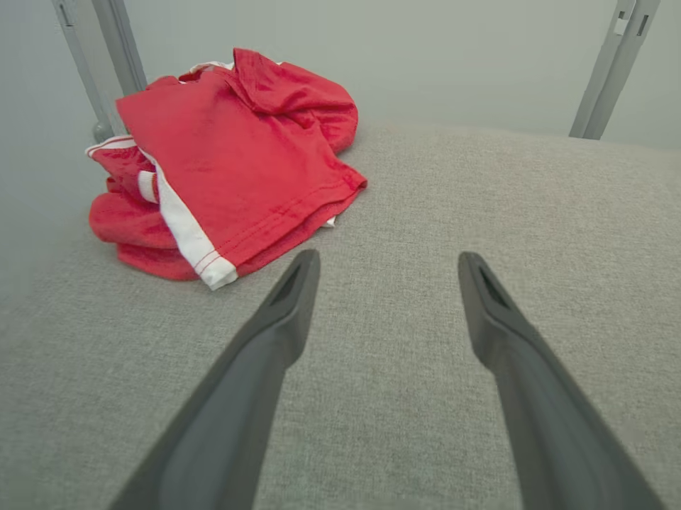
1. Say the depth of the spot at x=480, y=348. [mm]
Looks like 81 mm.
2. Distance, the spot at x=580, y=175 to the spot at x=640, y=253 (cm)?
I get 11.9 cm.
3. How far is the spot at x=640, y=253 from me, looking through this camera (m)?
I'd say 0.229 m.
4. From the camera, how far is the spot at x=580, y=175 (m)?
Its depth is about 0.316 m.
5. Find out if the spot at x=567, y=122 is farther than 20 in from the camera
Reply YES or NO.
YES.
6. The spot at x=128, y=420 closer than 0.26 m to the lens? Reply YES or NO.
YES.
